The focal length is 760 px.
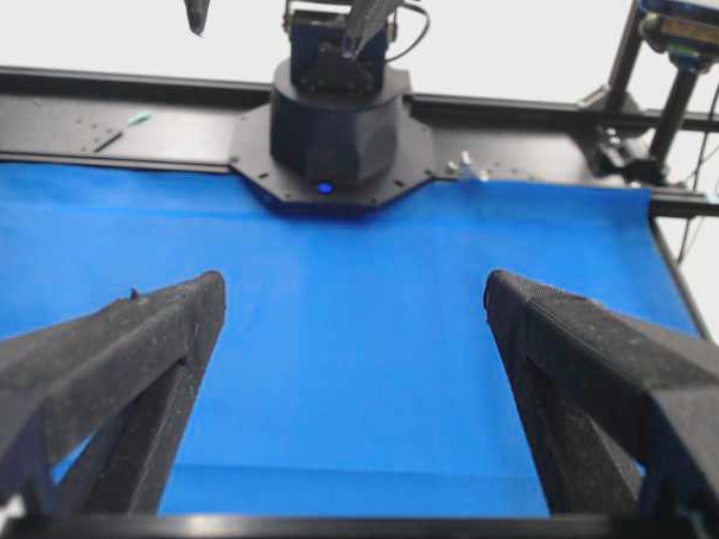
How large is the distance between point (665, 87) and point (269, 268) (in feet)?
1.894

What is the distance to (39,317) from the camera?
22.53 inches

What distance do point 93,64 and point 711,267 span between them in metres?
0.703

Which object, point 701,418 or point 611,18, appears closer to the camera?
point 701,418

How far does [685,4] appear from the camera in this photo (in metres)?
0.465

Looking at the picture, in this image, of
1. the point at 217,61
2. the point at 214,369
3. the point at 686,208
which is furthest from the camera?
the point at 217,61

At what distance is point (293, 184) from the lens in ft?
2.247

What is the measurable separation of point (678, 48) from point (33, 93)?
0.656m

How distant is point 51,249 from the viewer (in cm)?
63.1

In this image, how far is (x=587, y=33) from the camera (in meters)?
1.043

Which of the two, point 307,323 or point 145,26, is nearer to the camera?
point 307,323

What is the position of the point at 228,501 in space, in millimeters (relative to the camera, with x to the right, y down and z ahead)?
(-82, 145, 473)

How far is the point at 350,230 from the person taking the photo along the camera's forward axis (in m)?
0.677

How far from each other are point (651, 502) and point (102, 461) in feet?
0.291

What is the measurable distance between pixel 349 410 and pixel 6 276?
0.990ft

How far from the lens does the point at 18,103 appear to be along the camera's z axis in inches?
31.53

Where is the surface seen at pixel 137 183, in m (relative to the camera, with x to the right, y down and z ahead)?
(-0.206, -0.080, 0.696)

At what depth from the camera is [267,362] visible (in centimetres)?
55.9

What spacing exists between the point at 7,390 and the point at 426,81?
2.791 ft

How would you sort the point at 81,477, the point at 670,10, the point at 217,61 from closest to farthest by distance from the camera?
the point at 81,477
the point at 670,10
the point at 217,61

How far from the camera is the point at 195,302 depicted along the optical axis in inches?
5.76

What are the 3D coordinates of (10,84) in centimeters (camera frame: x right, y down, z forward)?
(-38.7, -20.4, 82.2)

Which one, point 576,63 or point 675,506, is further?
point 576,63
